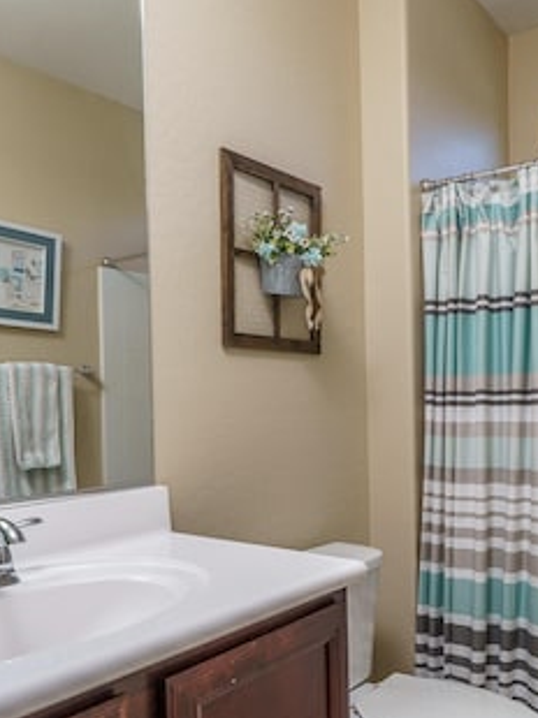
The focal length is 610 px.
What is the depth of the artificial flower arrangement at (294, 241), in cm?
161.1
